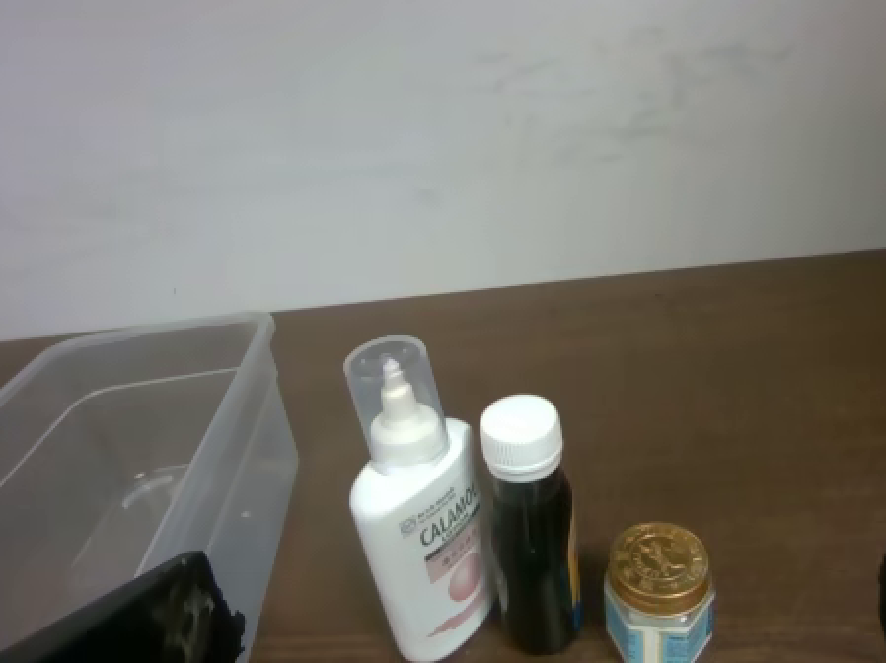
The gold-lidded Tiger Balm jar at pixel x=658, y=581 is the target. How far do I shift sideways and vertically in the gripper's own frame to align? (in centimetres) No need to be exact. 5 centimetres right and 11 centimetres down
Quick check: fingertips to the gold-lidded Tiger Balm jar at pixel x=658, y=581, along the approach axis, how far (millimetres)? 111 millimetres
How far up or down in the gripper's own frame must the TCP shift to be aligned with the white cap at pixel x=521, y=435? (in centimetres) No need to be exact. 5 centimetres down
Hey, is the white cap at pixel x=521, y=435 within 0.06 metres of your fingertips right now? no
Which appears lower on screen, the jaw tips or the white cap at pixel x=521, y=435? the jaw tips
